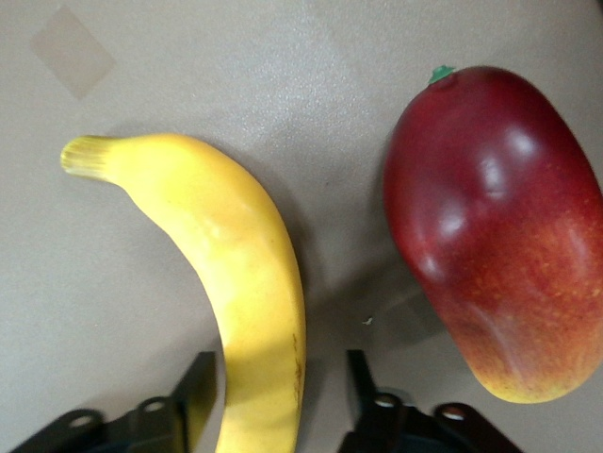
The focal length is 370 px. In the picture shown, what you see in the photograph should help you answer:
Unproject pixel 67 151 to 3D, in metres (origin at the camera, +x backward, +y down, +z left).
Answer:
(-0.142, -0.031, 0.093)

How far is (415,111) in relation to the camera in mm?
114

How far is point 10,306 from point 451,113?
0.676 feet

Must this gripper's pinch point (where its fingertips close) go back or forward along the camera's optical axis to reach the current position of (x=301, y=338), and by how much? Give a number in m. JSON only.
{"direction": "back", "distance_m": 0.027}

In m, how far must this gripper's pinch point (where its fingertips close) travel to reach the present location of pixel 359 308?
0.045

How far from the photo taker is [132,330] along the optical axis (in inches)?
6.79

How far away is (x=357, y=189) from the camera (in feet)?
0.507

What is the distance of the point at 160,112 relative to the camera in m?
0.151

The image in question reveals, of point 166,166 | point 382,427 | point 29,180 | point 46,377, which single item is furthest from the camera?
point 46,377

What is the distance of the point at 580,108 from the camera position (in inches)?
5.70

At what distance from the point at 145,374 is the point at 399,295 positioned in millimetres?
127

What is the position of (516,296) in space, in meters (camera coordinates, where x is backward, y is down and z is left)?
(-0.106, 0.019, -0.062)

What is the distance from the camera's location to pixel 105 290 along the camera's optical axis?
0.554 feet

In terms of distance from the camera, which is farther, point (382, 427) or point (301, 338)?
point (301, 338)

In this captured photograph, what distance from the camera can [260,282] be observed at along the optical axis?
0.424 ft

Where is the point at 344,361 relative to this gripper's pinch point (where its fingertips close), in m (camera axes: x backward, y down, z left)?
(-0.007, -0.001, -0.029)

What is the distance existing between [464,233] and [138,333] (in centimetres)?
15.0

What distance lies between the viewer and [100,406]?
0.596ft

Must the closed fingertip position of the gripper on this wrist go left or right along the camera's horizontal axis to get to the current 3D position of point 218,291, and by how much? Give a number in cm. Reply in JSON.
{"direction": "left", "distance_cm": 2.1}

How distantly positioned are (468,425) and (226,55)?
6.01 inches

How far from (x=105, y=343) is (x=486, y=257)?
0.170 meters

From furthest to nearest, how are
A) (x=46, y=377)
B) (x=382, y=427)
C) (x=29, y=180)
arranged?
(x=46, y=377)
(x=29, y=180)
(x=382, y=427)

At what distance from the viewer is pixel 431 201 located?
107 mm

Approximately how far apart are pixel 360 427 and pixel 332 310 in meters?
0.073

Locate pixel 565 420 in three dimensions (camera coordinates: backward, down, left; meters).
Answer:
(-0.173, 0.090, -0.125)

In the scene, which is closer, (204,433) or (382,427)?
(382,427)
